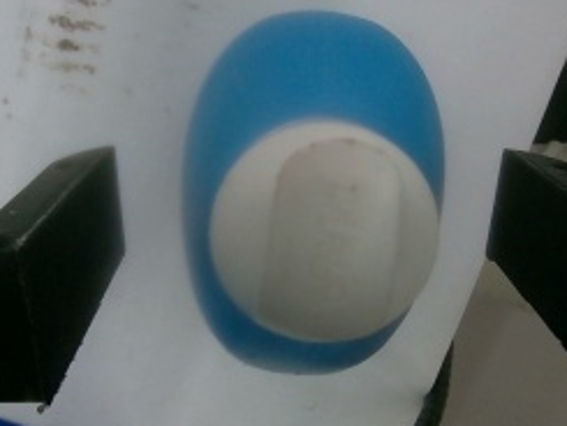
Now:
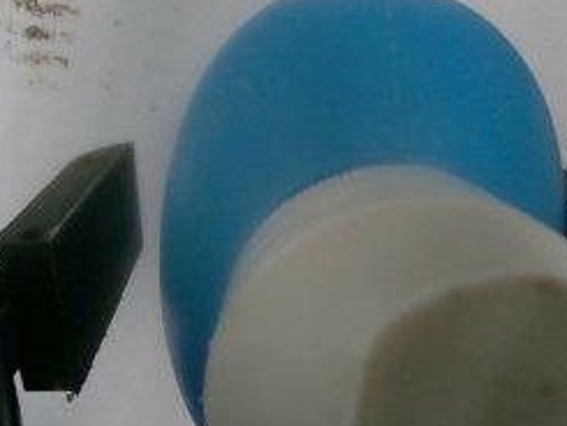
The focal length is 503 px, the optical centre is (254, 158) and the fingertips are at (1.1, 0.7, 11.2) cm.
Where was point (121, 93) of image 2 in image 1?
[139, 97]
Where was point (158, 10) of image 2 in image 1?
[170, 26]
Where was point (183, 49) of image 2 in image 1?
[193, 59]
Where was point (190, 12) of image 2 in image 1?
[198, 28]
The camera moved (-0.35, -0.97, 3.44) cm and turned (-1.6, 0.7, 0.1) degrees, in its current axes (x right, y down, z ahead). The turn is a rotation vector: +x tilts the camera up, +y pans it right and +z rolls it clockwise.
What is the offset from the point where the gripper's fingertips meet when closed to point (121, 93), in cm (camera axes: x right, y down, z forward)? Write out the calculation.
Match in image 1: (139, 97)
Lens distortion: small
Corrected for the turn = (139, 97) rotated by (1.6, -0.7, -0.1) degrees = (132, 83)
Shift in x = 132 - 121 = 11 px
Pixels from centre = 132 - 254 = -122 px
Depth = (focal length * move right - pixels from centre * move ahead) / shift = (503 * (-0.35) - (-122) * 3.44) / 11 = (-176.05 - (-419.68)) / 11 = 243.63 / 11 = 22.1 cm
Right of the camera = (x - centre x) * depth / focal length = (121 - 254) * 22.1 / 503 = -5.8 cm
Down from the camera = (y - centre y) * depth / focal length = (93 - 158) * 22.1 / 503 = -2.9 cm
Offset = (right, down, depth) - fingertips = (-5.8, -2.9, 22.1) - (1.1, 0.7, 11.2) = (-6.9, -3.6, 10.9) cm
Between the fingers? no
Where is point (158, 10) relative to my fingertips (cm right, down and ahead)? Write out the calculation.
Match in image 1: (170, 26)
Lens distortion: small
Corrected for the turn = (170, 26) rotated by (1.6, -0.7, -0.1) degrees = (163, 11)
Shift in x = 163 - 158 = 5 px, too small to triangulate
Estimated depth ≈ 21.0 cm
Right of the camera = (x - centre x) * depth / focal length = (158 - 254) * 21.0 / 503 = -4.0 cm
Down from the camera = (y - centre y) * depth / focal length = (10 - 158) * 21.0 / 503 = -6.2 cm
Offset = (right, down, depth) - fingertips = (-4.0, -6.2, 21.0) - (1.1, 0.7, 11.2) = (-5.1, -6.9, 9.8) cm
Between the fingers? no
